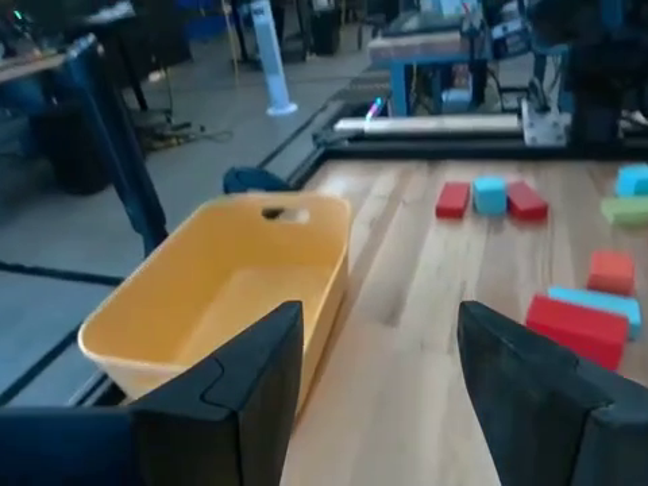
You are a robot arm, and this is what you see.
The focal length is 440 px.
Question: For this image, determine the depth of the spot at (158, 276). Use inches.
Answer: The camera is separated from the spot at (158, 276) by 14.0 inches.

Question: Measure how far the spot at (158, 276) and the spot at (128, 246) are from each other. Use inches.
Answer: The Euclidean distance from the spot at (158, 276) to the spot at (128, 246) measures 87.5 inches.

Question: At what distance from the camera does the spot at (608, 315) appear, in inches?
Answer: The camera sees the spot at (608, 315) at a depth of 11.1 inches.

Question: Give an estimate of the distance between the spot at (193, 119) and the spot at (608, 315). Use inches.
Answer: The spot at (193, 119) and the spot at (608, 315) are 174.6 inches apart.

